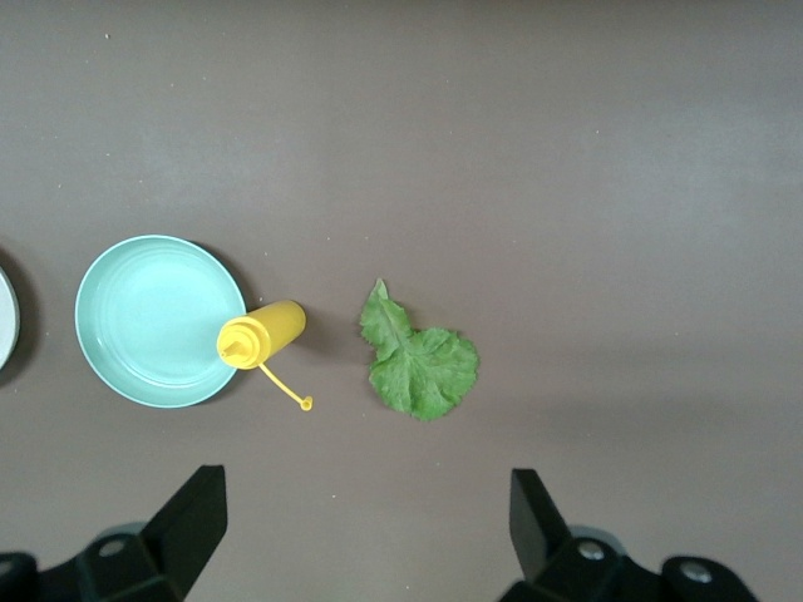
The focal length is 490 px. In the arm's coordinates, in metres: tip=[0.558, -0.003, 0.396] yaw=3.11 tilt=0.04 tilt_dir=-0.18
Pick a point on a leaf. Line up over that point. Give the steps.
Leaf: at (422, 375)
Going straight down, the gripper lands at: (406, 318)
Offset right in the picture: about 0.017 m
Offset up in the picture: about -0.066 m
Picture right, in the arm's axes = (cos(yaw), sin(yaw)) = (cos(3.11), sin(3.11)) = (-1.000, 0.032)
Picture up, in the arm's axes = (-sin(yaw), cos(yaw)) = (-0.032, -1.000)
Move = offset right * picture right + offset up * picture up = 0.017 * (-1.000, 0.032) + (-0.066) * (-0.032, -1.000) = (-0.015, 0.067) m
Target = tip + move = (0.558, -0.003) + (-0.015, 0.067) = (0.543, 0.064) m
Length of the move = sqrt((-0.015)^2 + 0.067^2) = 0.069 m
Lined up to begin with (within 0.02 m)? 0.069 >= 0.02, so no
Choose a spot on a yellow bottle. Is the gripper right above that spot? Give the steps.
Yellow bottle: at (252, 337)
Going straight down, the gripper lands at: (406, 318)
Offset right in the picture: about -0.127 m
Offset up in the picture: about 0.004 m
Picture right, in the arm's axes = (cos(yaw), sin(yaw)) = (cos(3.11), sin(3.11)) = (-1.000, 0.032)
Picture up, in the arm's axes = (-sin(yaw), cos(yaw)) = (-0.032, -1.000)
Move = offset right * picture right + offset up * picture up = -0.127 * (-1.000, 0.032) + 0.004 * (-0.032, -1.000) = (0.127, -0.008) m
Target = tip + move = (0.558, -0.003) + (0.127, -0.008) = (0.685, -0.011) m
Length of the move = sqrt(0.127^2 + (-0.008)^2) = 0.127 m
Lined up (within 0.02 m)? 0.127 >= 0.02, so no
